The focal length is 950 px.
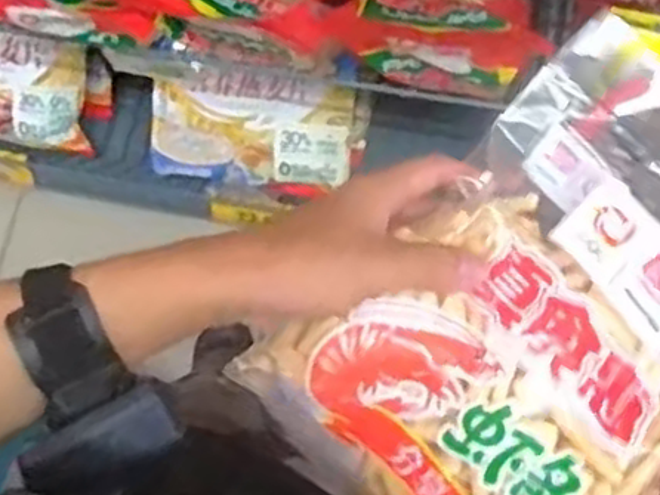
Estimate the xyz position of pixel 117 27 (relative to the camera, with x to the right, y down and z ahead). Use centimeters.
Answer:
(-20.1, -21.1, 90.3)

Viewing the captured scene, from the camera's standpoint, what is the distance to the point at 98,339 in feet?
1.398

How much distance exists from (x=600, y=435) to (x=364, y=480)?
11.4cm

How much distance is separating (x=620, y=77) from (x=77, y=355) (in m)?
0.285

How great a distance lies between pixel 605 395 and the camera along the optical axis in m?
0.420

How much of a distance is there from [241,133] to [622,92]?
886 millimetres

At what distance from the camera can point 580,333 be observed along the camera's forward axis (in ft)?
1.384

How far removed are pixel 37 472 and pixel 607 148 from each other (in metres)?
0.306

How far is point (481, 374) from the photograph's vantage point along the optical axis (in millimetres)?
424

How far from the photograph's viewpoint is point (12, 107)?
1.341 metres

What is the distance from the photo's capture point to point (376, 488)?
0.457 meters

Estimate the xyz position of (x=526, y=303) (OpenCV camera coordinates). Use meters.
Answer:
(0.089, 0.025, 0.425)

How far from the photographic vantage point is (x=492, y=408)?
16.64 inches

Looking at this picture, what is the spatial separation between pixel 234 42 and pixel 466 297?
562 millimetres

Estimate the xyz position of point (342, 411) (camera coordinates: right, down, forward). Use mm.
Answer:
(7, 77, 450)

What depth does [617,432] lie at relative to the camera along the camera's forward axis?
1.358 ft

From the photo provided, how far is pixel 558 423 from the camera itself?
0.420 meters
